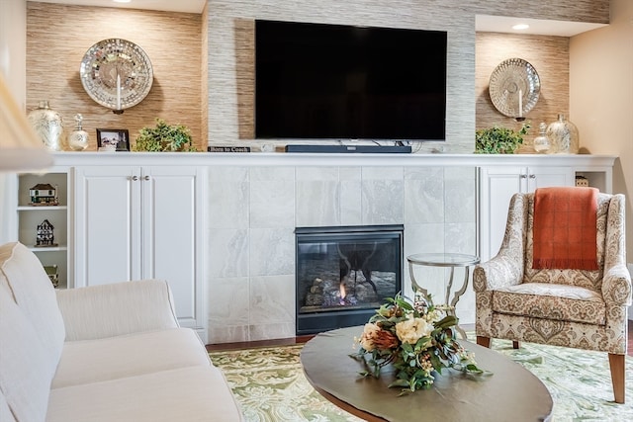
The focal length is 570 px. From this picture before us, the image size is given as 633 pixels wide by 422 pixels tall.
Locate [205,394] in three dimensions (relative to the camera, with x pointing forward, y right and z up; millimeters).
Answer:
(1681, -325, -538)

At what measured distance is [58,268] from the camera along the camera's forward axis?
397 centimetres

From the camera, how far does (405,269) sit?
4266 mm

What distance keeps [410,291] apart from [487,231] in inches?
29.4

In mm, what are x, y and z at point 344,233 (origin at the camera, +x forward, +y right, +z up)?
(4113, 202, -163)

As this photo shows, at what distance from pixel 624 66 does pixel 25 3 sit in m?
4.55

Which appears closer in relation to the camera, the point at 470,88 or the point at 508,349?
the point at 508,349

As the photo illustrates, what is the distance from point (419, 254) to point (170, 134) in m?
1.92

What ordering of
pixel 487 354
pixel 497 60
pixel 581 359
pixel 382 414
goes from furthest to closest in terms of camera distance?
1. pixel 497 60
2. pixel 581 359
3. pixel 487 354
4. pixel 382 414

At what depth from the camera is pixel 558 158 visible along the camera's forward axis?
4.50 meters

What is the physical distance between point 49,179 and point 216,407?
2882 mm

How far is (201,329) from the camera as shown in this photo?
384cm

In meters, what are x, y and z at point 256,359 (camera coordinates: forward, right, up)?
(3.50, -0.36, -0.90)

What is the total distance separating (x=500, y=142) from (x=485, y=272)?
5.80ft

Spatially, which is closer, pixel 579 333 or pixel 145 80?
pixel 579 333

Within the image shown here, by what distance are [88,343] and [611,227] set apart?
2.80 m

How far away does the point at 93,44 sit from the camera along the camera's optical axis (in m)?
4.17

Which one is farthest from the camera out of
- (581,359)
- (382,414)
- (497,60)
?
(497,60)

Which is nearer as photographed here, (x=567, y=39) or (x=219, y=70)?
(x=219, y=70)

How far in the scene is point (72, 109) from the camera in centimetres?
416

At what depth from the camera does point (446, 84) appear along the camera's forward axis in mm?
4465

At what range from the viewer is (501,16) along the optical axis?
458cm

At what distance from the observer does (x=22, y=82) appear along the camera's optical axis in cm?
392
